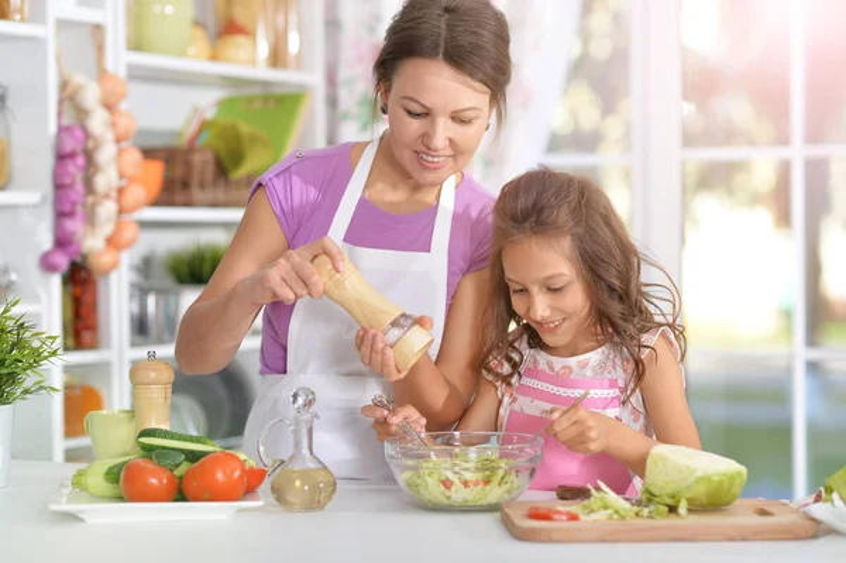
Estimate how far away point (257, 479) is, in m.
2.568
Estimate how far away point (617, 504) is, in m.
2.452
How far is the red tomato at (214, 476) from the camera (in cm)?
250.0
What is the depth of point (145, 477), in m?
2.505
